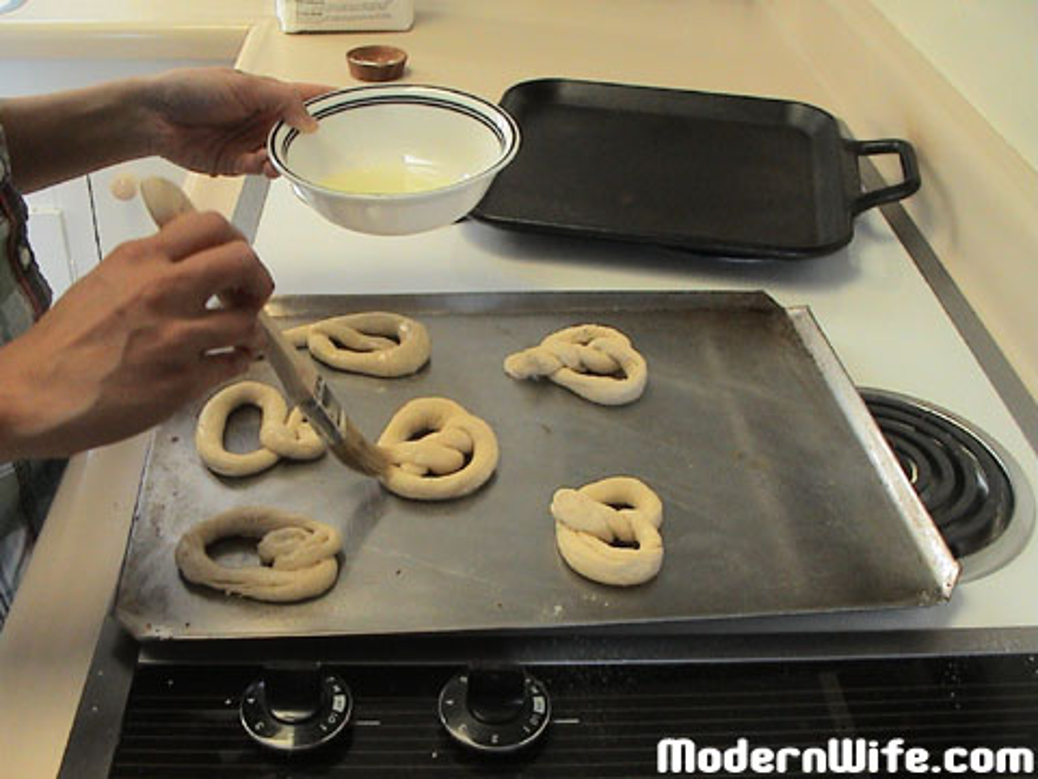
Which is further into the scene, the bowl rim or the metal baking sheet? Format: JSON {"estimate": "bowl rim"}
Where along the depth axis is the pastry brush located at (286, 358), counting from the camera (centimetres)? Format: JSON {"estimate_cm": 90.2}
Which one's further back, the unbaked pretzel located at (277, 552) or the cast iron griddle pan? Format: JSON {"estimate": "cast iron griddle pan"}
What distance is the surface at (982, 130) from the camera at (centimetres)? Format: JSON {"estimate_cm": 115.9}
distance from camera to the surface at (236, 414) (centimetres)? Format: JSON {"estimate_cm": 100.1}
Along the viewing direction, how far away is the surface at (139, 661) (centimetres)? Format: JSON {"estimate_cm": 84.4}
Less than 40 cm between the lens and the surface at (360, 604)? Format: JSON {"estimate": false}
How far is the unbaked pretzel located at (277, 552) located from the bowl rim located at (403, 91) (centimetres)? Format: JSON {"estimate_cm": 38.6}
